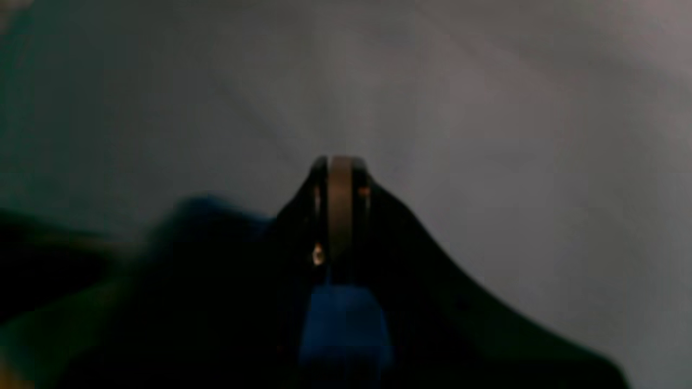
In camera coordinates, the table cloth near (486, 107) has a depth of 20.6 centimeters.
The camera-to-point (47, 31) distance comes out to 28.6 centimeters.
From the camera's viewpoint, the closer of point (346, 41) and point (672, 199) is point (672, 199).
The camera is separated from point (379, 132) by 21.5 centimeters.
